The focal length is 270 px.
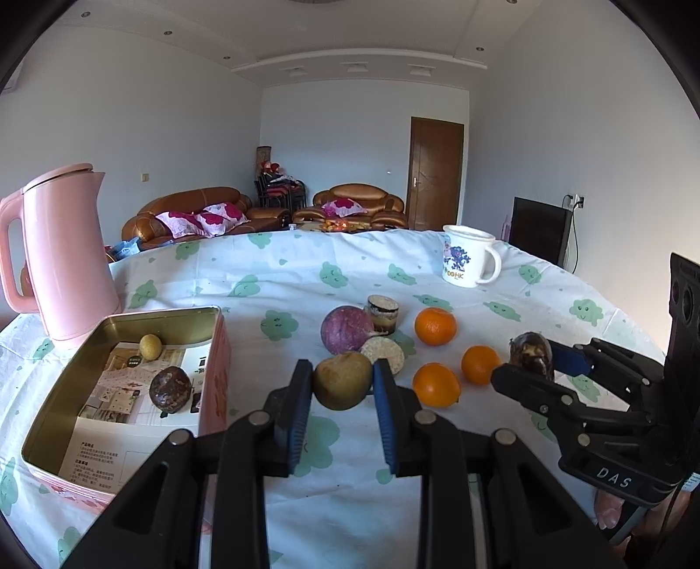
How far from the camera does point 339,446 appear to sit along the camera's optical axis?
16.5 cm

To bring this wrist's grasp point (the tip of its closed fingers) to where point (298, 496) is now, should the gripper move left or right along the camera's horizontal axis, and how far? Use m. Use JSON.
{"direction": "left", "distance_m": 0.026}

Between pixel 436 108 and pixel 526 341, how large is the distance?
4710mm

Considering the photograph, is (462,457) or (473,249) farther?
(473,249)

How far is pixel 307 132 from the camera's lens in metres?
3.842

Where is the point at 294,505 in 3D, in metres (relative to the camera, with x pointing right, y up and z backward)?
(-0.028, -0.120, -0.120)

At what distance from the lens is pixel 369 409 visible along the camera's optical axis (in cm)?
19.6

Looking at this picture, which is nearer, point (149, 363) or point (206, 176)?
point (149, 363)

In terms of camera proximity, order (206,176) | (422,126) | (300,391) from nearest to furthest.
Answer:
1. (300,391)
2. (206,176)
3. (422,126)

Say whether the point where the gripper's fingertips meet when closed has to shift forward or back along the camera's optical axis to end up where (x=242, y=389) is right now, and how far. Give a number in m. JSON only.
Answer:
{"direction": "forward", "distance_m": 0.077}

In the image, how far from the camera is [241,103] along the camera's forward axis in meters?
3.196

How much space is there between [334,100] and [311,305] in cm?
460.9

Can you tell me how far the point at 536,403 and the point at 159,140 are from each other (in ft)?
11.058

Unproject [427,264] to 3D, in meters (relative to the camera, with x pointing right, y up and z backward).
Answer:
(0.165, 0.068, -0.501)

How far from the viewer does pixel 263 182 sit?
151.58 inches

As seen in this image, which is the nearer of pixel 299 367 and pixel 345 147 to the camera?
pixel 299 367

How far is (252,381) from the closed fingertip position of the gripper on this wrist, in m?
0.123

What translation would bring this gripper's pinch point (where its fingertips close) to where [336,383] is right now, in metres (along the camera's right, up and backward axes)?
(-0.002, 0.000, 0.023)

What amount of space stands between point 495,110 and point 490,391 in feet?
11.780

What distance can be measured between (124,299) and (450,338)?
0.471 m

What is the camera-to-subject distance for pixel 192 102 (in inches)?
89.40

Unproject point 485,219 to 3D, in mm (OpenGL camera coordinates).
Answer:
(1852, 1041, -3003)

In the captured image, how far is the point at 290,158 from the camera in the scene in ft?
13.367

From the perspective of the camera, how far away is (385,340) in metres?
0.217

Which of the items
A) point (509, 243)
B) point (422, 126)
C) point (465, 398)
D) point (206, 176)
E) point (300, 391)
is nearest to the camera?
point (300, 391)

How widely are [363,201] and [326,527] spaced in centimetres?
391.7

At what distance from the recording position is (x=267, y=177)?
384.1cm
